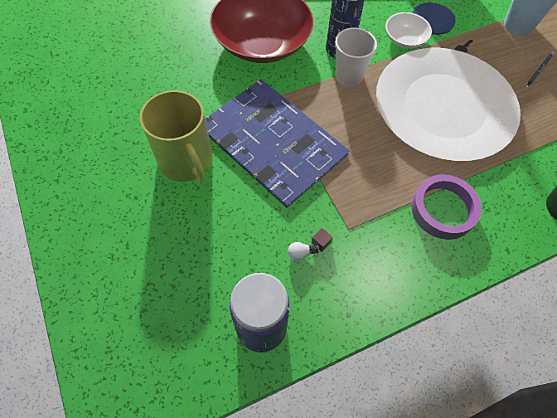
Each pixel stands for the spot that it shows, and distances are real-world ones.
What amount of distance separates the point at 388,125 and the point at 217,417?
1.656ft

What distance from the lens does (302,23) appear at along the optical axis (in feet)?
2.755

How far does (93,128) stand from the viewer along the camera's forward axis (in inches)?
29.83

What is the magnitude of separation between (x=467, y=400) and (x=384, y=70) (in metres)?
1.131

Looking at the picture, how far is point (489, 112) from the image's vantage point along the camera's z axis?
0.775 metres

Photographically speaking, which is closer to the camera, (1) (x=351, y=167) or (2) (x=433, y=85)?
(1) (x=351, y=167)

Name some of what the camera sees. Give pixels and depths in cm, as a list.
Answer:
- pen (540, 68): 82.1 cm

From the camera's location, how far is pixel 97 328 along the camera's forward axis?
2.002 ft

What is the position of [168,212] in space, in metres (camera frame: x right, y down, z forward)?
(-0.165, 0.006, 0.689)

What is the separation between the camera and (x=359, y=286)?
0.639 meters

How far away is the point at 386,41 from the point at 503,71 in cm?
22.2

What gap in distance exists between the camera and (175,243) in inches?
26.24

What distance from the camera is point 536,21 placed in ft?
2.729

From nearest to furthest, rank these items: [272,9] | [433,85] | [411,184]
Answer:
[411,184], [433,85], [272,9]

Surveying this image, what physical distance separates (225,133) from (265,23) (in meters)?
0.272

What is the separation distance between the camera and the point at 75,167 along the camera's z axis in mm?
723

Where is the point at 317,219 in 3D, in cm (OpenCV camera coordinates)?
(5.9, 1.6, 68.7)
